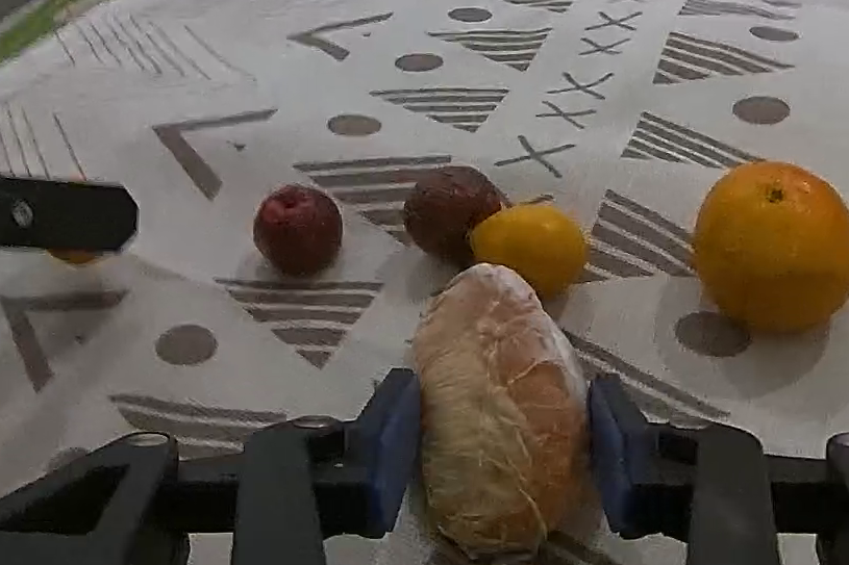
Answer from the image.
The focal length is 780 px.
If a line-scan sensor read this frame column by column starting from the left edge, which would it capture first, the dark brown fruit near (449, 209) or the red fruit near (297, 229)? the red fruit
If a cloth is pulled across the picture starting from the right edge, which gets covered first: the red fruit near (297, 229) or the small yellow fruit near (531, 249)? the small yellow fruit
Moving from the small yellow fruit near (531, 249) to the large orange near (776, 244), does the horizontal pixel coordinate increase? yes
